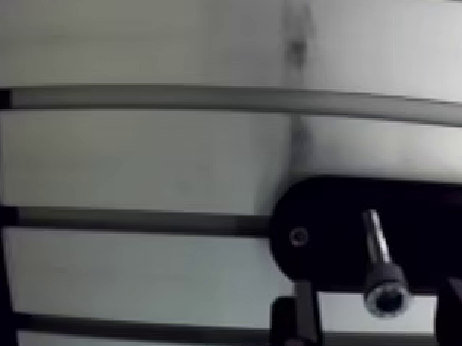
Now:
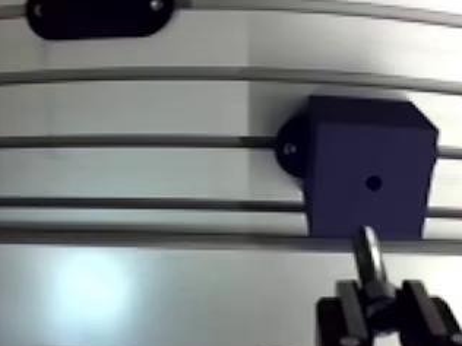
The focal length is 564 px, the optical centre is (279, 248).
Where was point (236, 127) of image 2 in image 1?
out of view
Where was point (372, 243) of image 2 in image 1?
moved
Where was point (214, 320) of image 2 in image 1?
out of view
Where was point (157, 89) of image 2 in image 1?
out of view
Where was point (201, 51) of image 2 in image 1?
out of view
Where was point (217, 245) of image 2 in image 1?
out of view
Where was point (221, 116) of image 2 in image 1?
out of view
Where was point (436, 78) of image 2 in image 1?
out of view
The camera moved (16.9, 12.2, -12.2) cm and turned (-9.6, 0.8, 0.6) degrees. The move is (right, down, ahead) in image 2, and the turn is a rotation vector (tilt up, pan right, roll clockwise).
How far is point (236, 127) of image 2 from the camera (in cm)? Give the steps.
Same point in image 1: out of view, so can't triangulate
Estimated depth ≈ 39.0 cm
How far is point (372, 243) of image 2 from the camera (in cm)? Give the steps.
Same point in image 1: it moved, so can't triangulate
Estimated depth ≈ 19.8 cm
